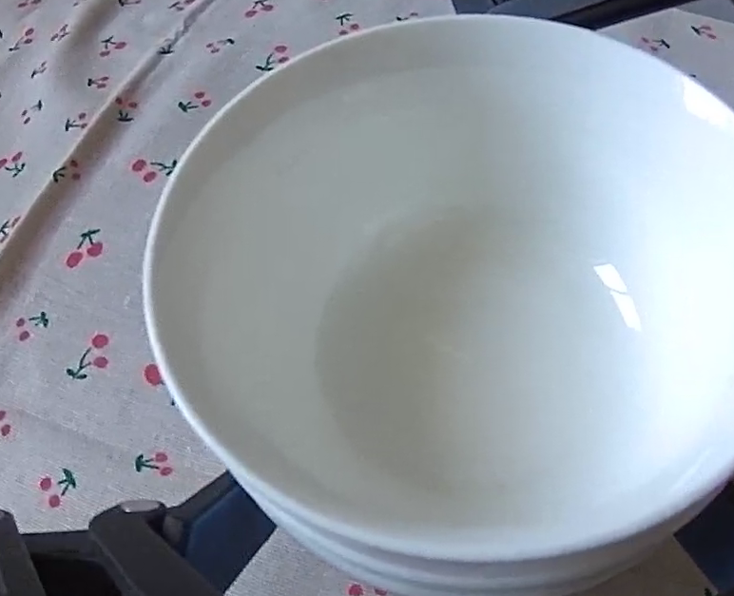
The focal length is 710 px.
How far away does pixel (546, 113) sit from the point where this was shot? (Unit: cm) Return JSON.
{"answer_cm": 14}
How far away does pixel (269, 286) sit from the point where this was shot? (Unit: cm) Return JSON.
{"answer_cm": 14}
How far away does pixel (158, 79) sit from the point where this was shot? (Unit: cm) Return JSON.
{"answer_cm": 29}
